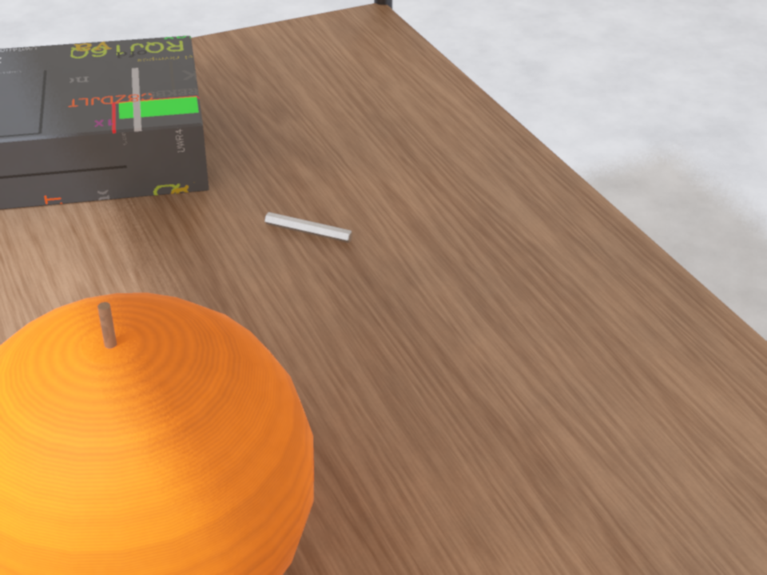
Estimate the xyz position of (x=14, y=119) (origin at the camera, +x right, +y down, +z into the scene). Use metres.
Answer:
(-0.129, -0.059, 0.400)

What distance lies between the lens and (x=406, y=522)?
0.296 meters

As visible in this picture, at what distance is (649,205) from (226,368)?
73.4cm

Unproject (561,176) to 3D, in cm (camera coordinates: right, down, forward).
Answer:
(6.6, -4.2, 42.9)

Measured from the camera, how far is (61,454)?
220 mm

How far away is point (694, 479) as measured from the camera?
1.016 feet

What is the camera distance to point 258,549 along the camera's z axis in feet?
0.770

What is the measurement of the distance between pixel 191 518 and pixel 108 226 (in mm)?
197

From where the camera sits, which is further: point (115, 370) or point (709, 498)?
point (709, 498)

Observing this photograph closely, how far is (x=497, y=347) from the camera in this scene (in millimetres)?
351

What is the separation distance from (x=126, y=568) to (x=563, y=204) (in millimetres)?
240

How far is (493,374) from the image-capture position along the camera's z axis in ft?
1.120

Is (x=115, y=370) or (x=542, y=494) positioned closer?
(x=115, y=370)

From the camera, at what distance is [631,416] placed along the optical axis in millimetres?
328

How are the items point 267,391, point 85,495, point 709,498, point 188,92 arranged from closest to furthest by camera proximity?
1. point 85,495
2. point 267,391
3. point 709,498
4. point 188,92

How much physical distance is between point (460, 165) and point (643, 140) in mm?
611

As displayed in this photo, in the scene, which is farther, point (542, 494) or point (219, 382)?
point (542, 494)

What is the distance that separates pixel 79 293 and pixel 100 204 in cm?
5.1

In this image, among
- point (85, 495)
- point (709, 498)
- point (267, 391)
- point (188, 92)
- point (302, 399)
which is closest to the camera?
point (85, 495)

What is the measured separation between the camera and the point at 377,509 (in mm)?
300

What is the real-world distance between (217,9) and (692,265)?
0.597 m

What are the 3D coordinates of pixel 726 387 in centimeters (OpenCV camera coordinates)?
(10.1, 3.0, 33.9)

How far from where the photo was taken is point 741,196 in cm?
93.7
